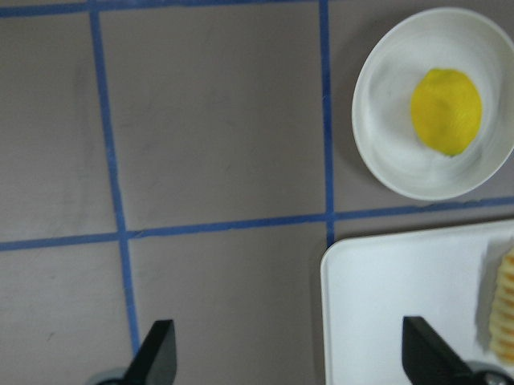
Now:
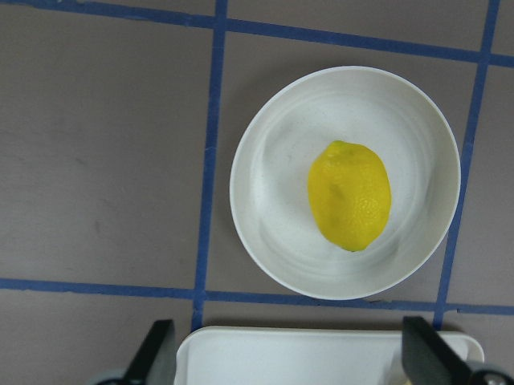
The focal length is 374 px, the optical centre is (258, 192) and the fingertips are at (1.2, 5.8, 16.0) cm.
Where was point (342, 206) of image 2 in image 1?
[449, 115]
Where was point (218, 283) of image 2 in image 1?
[344, 205]
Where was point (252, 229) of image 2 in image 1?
[368, 154]
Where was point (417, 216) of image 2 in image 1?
[493, 126]
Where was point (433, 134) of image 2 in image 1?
[499, 57]
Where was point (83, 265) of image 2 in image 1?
[240, 206]
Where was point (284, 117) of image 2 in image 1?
[382, 60]
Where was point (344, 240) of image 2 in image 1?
[450, 144]
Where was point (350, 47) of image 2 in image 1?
out of view
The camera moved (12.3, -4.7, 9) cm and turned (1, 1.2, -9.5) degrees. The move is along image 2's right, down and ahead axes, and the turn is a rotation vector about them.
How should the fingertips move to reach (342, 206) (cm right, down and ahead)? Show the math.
Match in image 1: (449, 115)
Lens distortion: small
With the camera's turn undone = (449, 115) rotated by (-1, -1.2, 9.5) degrees = (448, 154)
Parallax in x = 448 - 342 = 106 px
Pixels from centre = 448 - 258 = 190 px
Depth = (focal length × move right - pixels from centre × move ahead) / parallax = (374 × 12.3 - 190 × 9) / 106 = (4600.2 - 1710) / 106 = 2890.2 / 106 = 27.3 cm
Right of the camera = (x - centre x) × depth / focal length = (342 - 258) × 27.3 / 374 = 6.1 cm
Down from the camera = (y - centre y) × depth / focal length = (206 - 192) × 27.3 / 374 = 1.0 cm
Offset = (right, down, depth) - fingertips = (6.1, 1.0, 27.3) - (1.2, 5.8, 16.0) = (4.9, -4.8, 11.3) cm
If I closed now, would that point be between the fingertips? no
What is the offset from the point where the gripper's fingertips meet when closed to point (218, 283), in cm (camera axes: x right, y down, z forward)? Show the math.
Match in image 1: (344, 205)
Lens distortion: small
With the camera's turn undone = (344, 205) rotated by (-1, -1.2, 9.5) degrees = (332, 225)
Parallax in x = 332 - 218 = 114 px
Pixels from centre = 332 - 258 = 74 px
Depth = (focal length × move right - pixels from centre × move ahead) / parallax = (374 × 12.3 - 74 × 9) / 114 = (4600.2 - 666) / 114 = 3934.2 / 114 = 34.5 cm
Right of the camera = (x - centre x) × depth / focal length = (218 - 258) × 34.5 / 374 = -3.7 cm
Down from the camera = (y - centre y) × depth / focal length = (283 - 192) × 34.5 / 374 = 8.4 cm
Offset = (right, down, depth) - fingertips = (-3.7, 8.4, 34.5) - (1.2, 5.8, 16.0) = (-4.9, 2.6, 18.5) cm
If I closed now, would that point be between the fingertips? no
